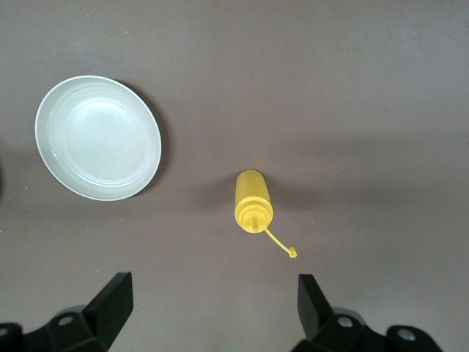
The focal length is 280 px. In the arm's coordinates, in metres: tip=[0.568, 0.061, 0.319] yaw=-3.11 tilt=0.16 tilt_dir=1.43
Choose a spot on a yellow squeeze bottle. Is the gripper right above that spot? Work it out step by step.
Yellow squeeze bottle: at (253, 210)
Going straight down, the gripper lands at: (232, 161)
Gap right in the picture ≈ 0.028 m
Gap up in the picture ≈ -0.028 m
Picture right, in the arm's axes = (cos(yaw), sin(yaw)) = (cos(-3.11), sin(-3.11)) = (-1.000, -0.032)
Picture up, in the arm's axes = (-sin(yaw), cos(yaw)) = (0.032, -1.000)
Move = gap right * picture right + gap up * picture up = 0.028 * (-1.000, -0.032) + (-0.028) * (0.032, -1.000) = (-0.029, 0.027) m
New position = tip + move = (0.568, 0.061) + (-0.029, 0.027) = (0.539, 0.088) m
Distance to move = sqrt((-0.029)^2 + 0.027^2) = 0.040 m
Lined up (within 0.02 m)? 0.040 >= 0.02, so no
